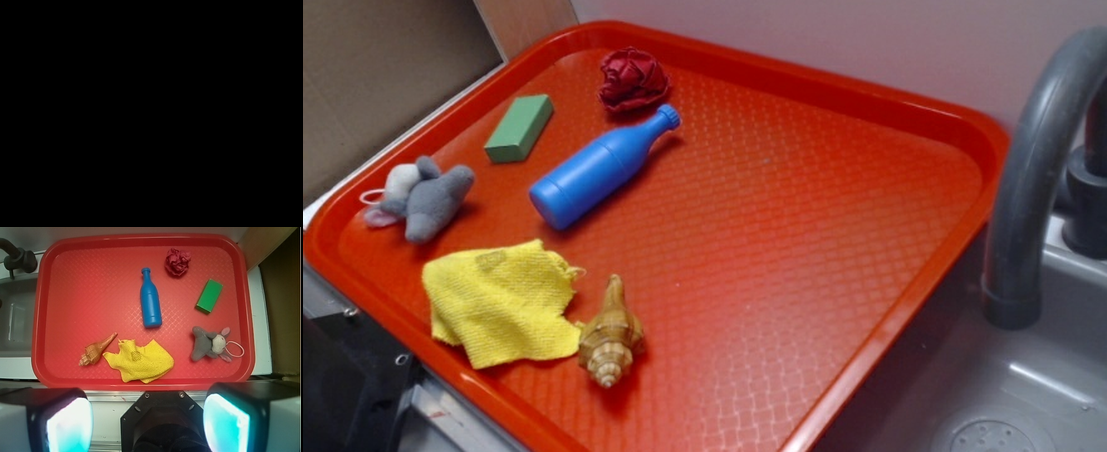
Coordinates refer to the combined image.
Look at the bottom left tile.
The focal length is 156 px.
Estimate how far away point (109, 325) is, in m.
0.30
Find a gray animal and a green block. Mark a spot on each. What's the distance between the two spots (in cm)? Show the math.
Gray animal: pixel (207, 344), depth ≈ 26.3 cm
Green block: pixel (209, 296), depth ≈ 28.5 cm
Gap in the image plane ≈ 9.2 cm
Depth gap = 28.5 - 26.3 = 2.2 cm
Straight-line distance = √(gap in the image plane² + depth gap²) = √(9.2² + 2.2²) = 9.5 cm
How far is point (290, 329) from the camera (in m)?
0.25
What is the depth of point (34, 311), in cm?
29.6
